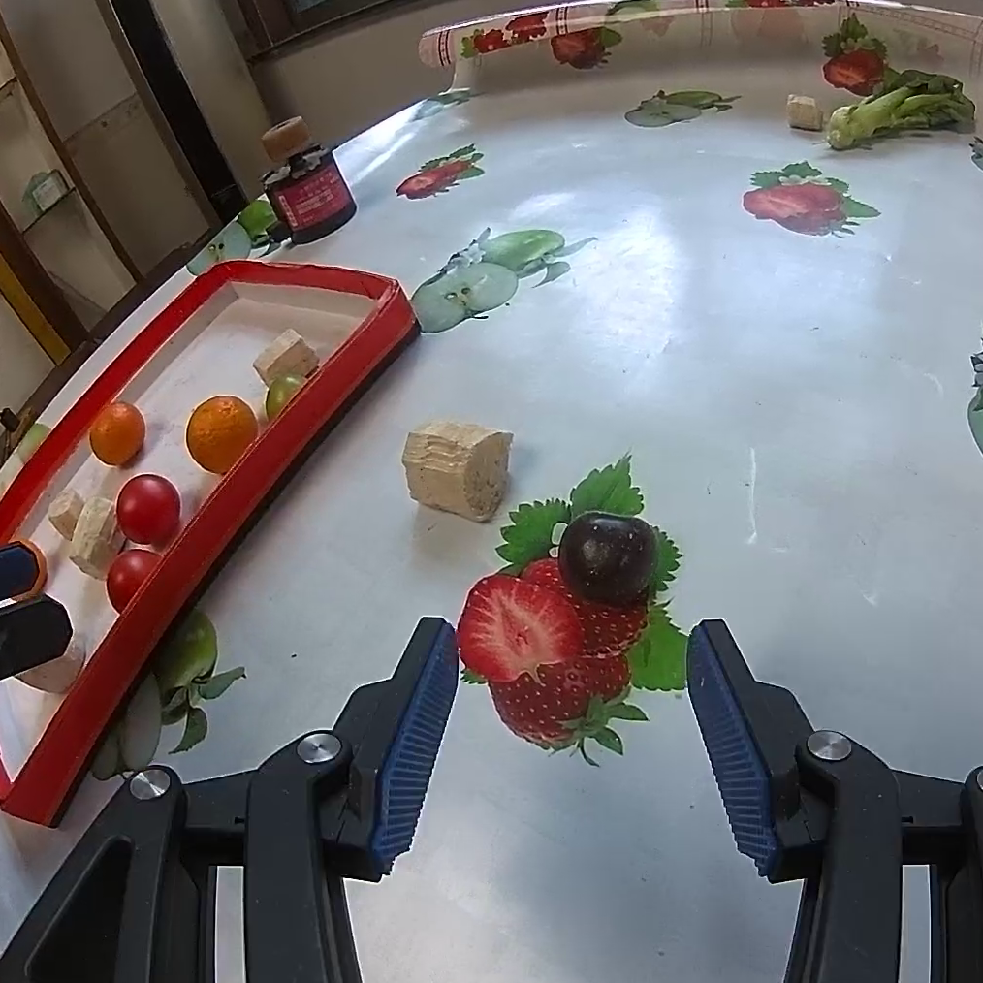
Q: Suppose a bug flipped the camera feed horizontally. Would the dark plum then show up to the right or left of the pale wood chunk?
A: Left
Q: A vertical partition drawn in the image halfway between the dark plum and the pale wood chunk splits the picture in two. Which part holds the dark plum: left or right?
A: Right
